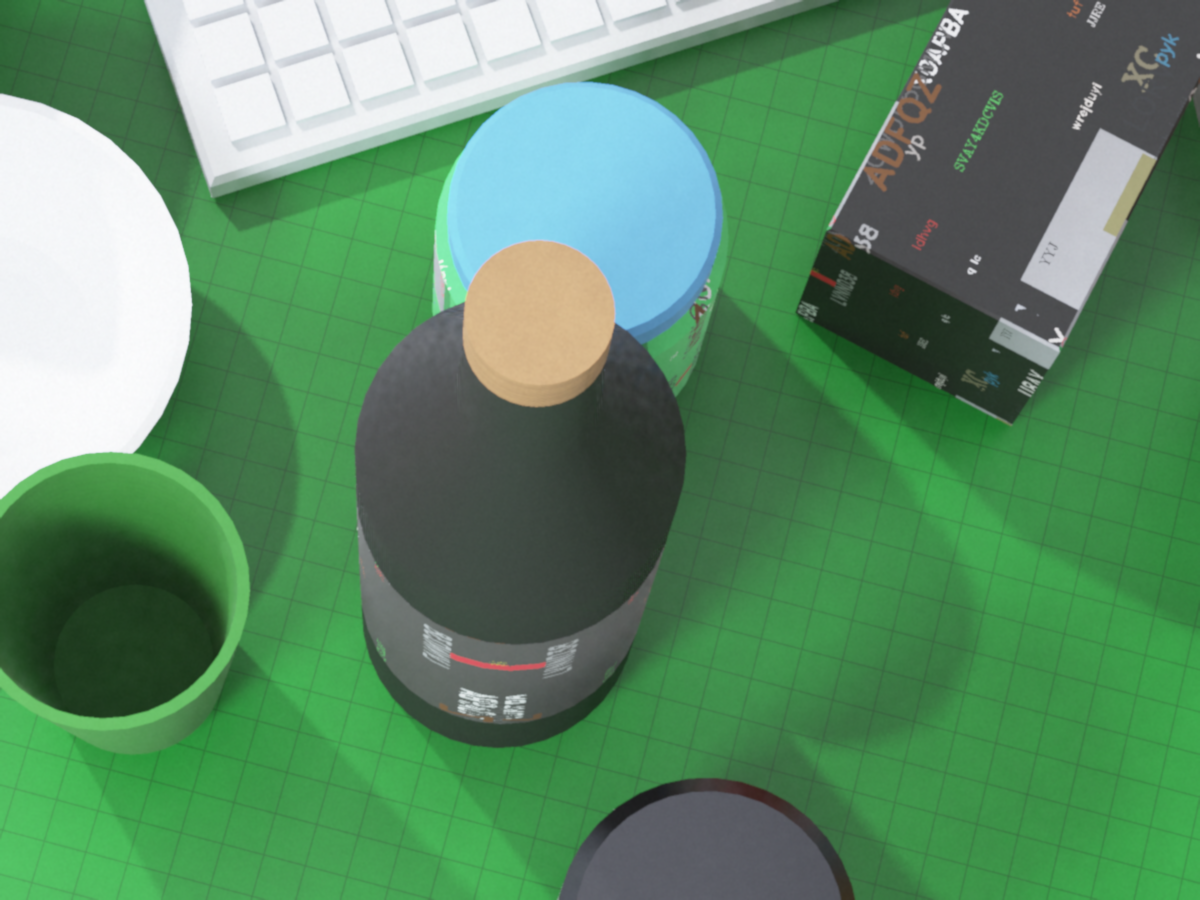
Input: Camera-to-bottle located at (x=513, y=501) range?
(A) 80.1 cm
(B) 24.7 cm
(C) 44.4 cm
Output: A
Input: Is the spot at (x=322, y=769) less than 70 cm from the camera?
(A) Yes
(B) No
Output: B
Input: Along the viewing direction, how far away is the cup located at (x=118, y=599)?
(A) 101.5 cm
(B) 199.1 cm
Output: A
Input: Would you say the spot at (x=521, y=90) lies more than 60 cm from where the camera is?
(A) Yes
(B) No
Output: A
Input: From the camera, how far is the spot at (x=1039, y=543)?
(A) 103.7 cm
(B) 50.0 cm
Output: A
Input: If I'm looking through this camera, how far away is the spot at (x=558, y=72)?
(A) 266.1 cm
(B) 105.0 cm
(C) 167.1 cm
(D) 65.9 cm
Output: B
